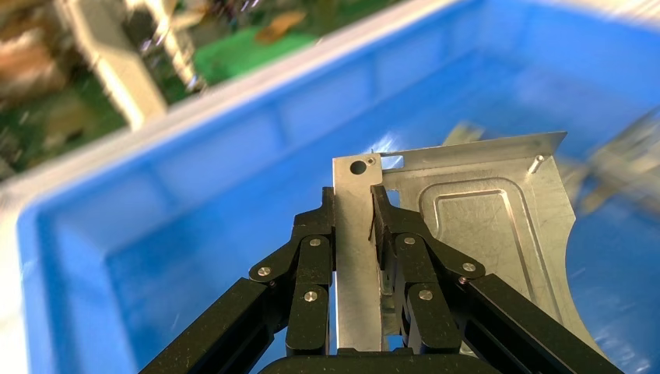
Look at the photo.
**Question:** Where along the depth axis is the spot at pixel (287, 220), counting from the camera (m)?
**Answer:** Maybe 0.306 m.

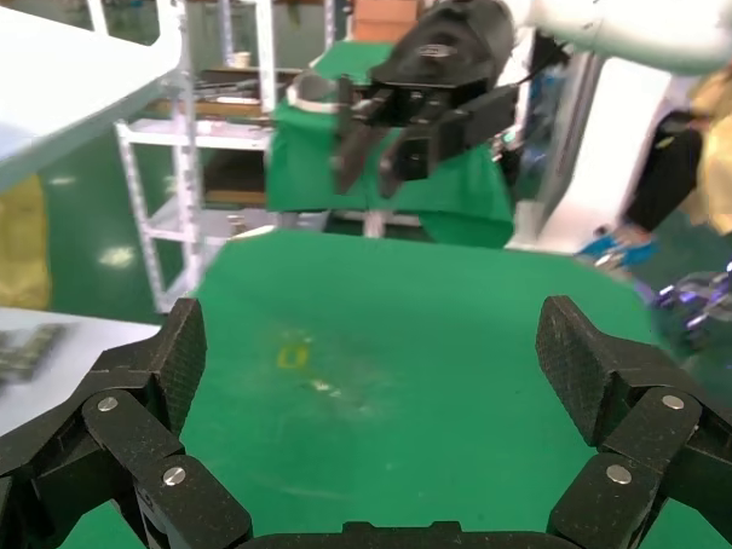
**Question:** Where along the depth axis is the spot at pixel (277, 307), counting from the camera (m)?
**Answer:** Maybe 0.669 m.

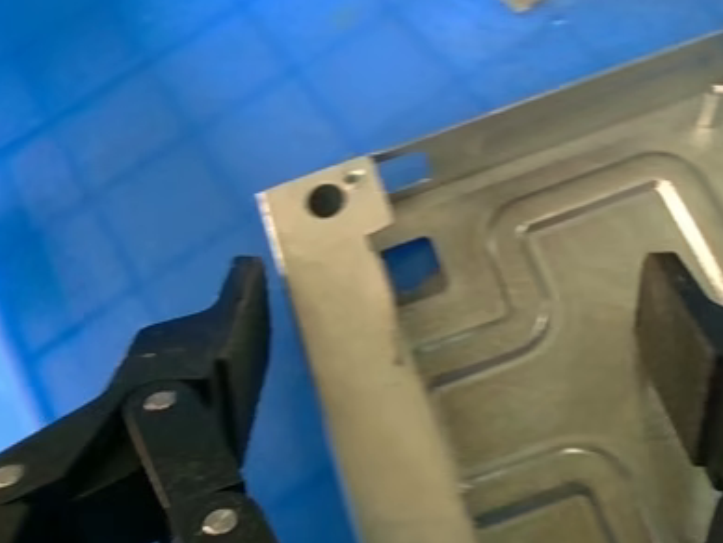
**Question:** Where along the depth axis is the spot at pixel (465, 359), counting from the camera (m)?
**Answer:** Maybe 0.174 m.

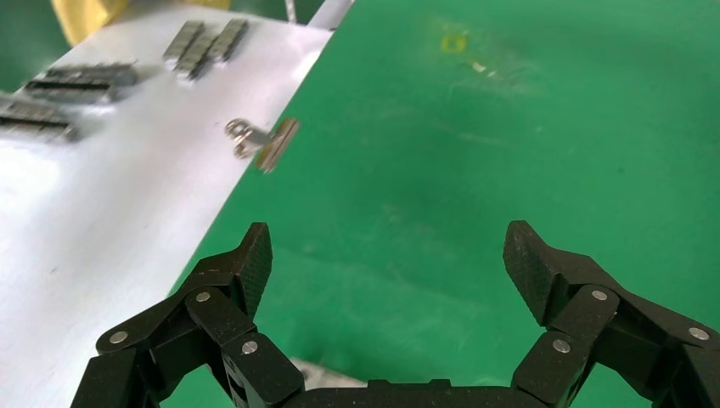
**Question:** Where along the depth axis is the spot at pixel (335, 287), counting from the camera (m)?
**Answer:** Maybe 0.273 m.

